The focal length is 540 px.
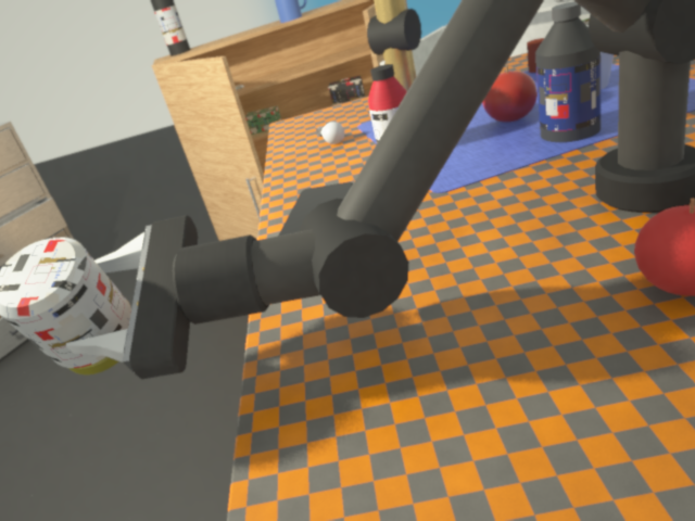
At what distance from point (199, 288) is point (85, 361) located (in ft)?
0.41

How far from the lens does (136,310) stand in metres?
0.40

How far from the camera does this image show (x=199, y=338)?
1915mm

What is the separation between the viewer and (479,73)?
38.9 centimetres

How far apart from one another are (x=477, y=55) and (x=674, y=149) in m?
0.23

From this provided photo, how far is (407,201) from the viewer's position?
39.4 cm

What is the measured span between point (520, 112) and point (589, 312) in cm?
41.9

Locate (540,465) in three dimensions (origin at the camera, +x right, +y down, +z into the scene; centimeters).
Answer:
(10.7, 11.5, 31.5)

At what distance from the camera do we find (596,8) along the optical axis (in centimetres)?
43.7

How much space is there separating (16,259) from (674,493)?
0.45 metres

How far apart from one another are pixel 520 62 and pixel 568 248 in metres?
0.68

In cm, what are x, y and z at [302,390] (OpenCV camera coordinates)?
(-3.4, 9.8, 40.8)

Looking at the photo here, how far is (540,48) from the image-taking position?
0.66m

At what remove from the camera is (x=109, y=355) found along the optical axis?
1.305 feet

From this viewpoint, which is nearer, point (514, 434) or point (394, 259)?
point (514, 434)

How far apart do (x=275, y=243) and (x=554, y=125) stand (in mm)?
436

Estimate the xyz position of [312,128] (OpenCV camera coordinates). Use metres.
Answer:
(-0.067, -0.244, 1.005)

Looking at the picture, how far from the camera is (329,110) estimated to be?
108.9cm

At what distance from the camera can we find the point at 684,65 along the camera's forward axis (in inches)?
18.18
